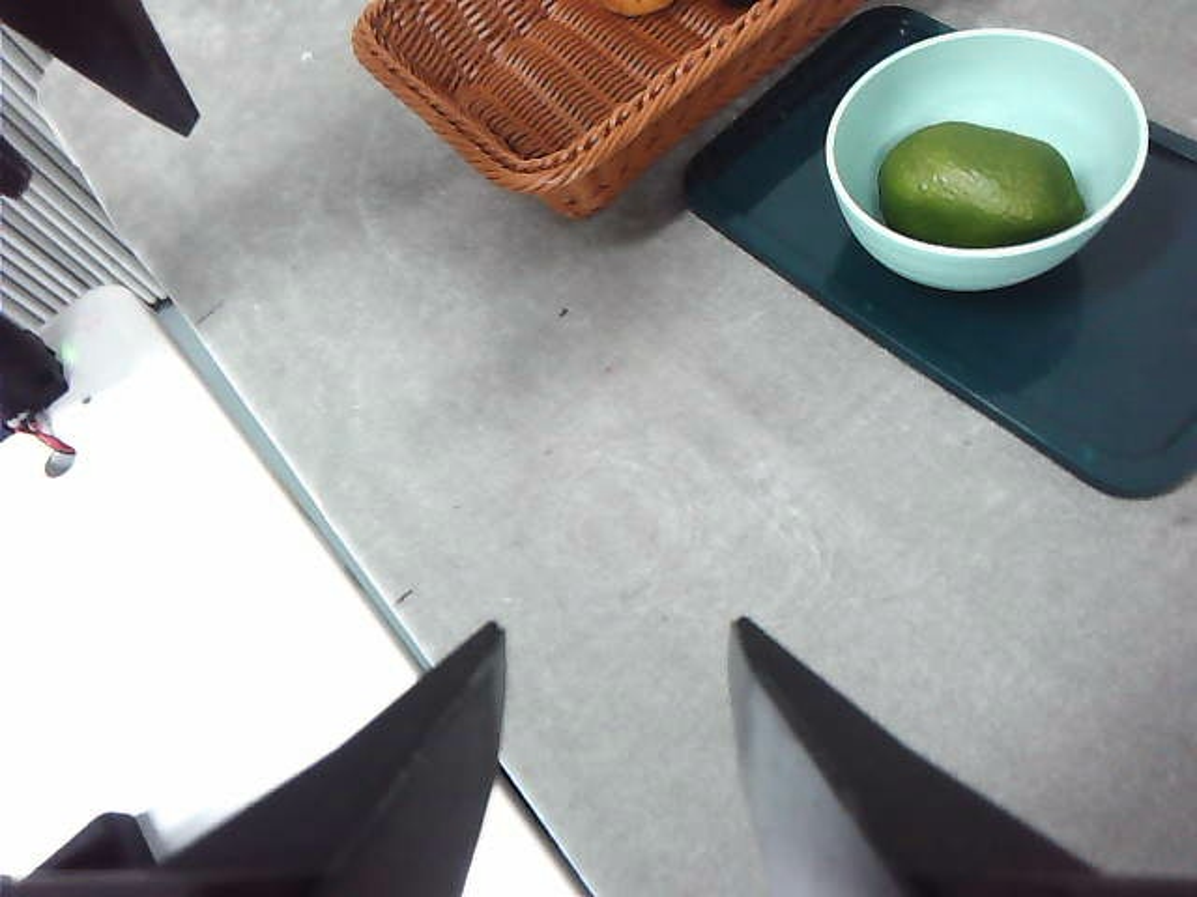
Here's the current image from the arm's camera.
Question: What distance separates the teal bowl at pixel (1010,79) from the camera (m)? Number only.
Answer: 0.368

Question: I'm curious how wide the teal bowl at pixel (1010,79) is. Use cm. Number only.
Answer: 11.9

